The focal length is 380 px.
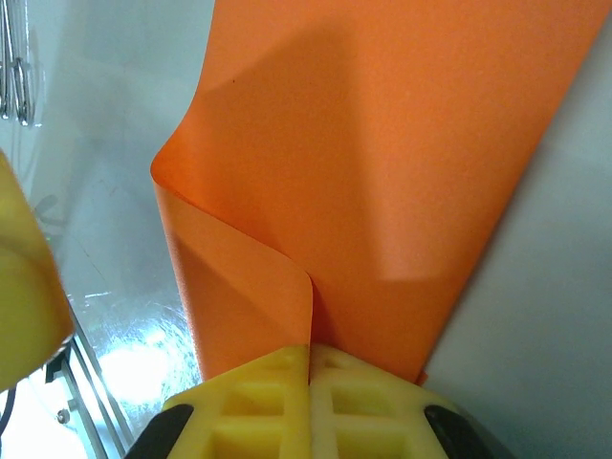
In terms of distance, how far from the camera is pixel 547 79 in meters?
0.06

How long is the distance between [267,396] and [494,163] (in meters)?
0.06

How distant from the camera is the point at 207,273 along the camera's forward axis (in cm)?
11.8

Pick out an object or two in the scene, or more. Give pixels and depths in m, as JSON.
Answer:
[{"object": "thin bright orange paper sheet", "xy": [382, 143], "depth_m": 0.073}]

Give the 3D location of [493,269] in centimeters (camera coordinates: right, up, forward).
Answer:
(3.3, -0.7, 6.5)

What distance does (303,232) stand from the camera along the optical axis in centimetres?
9.1

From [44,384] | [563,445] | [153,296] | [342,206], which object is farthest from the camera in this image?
[44,384]

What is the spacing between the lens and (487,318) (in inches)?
2.62

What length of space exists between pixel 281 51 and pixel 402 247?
0.180 ft

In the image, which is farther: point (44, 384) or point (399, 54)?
point (44, 384)

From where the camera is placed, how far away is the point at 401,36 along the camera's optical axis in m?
0.07

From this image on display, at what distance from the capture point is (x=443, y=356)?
73mm

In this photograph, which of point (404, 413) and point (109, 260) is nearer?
point (404, 413)

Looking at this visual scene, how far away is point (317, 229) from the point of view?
0.09 metres

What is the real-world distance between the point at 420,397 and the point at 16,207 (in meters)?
0.07

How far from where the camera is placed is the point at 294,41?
0.09 meters

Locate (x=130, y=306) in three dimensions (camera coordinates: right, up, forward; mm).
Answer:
(-83, -37, 178)

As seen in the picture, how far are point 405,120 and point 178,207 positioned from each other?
8.4 cm
